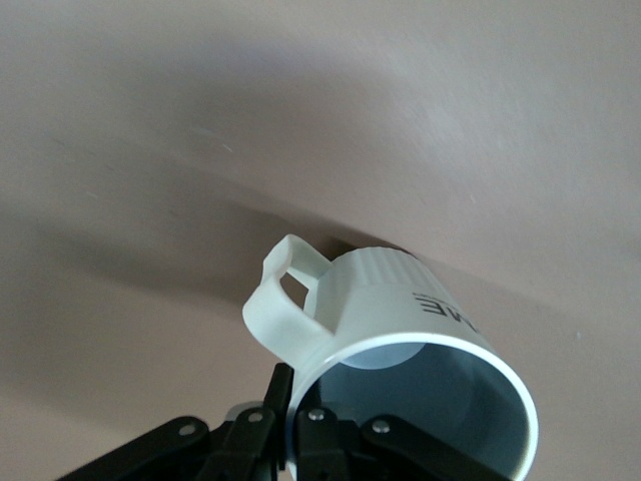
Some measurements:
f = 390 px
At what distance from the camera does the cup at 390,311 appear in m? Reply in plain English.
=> Measured from the camera, the cup at 390,311 is 0.137 m away.
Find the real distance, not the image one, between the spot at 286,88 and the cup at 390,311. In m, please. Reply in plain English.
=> The vector from the spot at 286,88 to the cup at 390,311 has a length of 0.114 m.
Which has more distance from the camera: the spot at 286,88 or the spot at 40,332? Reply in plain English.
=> Comparing the spot at 286,88 and the spot at 40,332, the more distant object is the spot at 40,332.
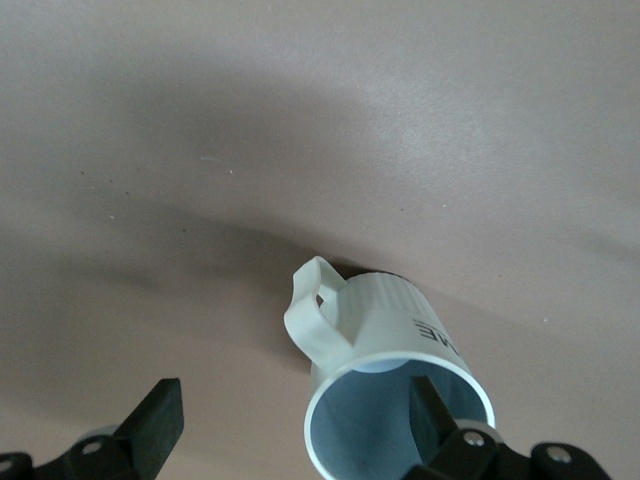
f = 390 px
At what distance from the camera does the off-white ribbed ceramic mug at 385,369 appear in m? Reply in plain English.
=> Measured from the camera, the off-white ribbed ceramic mug at 385,369 is 0.254 m away.
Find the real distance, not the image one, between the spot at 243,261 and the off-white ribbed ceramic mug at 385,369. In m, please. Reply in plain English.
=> The vector from the spot at 243,261 to the off-white ribbed ceramic mug at 385,369 has a length of 0.116 m.
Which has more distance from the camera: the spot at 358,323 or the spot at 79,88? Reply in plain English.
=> Comparing the spot at 358,323 and the spot at 79,88, the more distant object is the spot at 79,88.
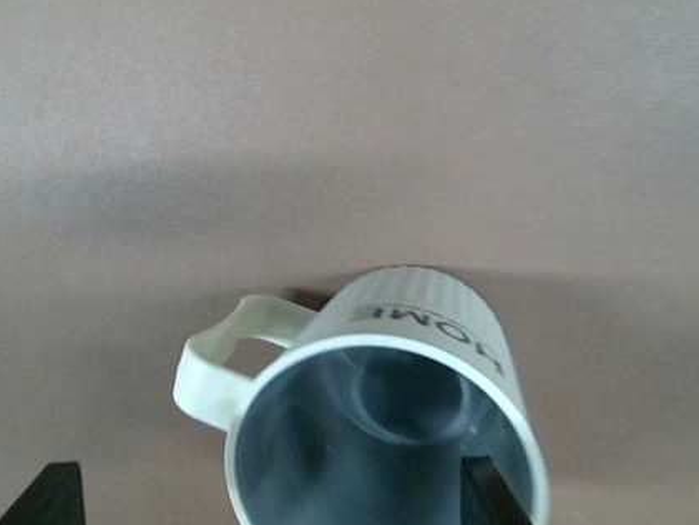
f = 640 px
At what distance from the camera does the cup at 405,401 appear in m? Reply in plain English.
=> Measured from the camera, the cup at 405,401 is 0.247 m away.
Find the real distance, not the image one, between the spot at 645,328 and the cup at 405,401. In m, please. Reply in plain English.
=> The vector from the spot at 645,328 to the cup at 405,401 has a length of 0.093 m.
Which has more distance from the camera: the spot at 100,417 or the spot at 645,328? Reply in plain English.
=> Comparing the spot at 100,417 and the spot at 645,328, the more distant object is the spot at 100,417.
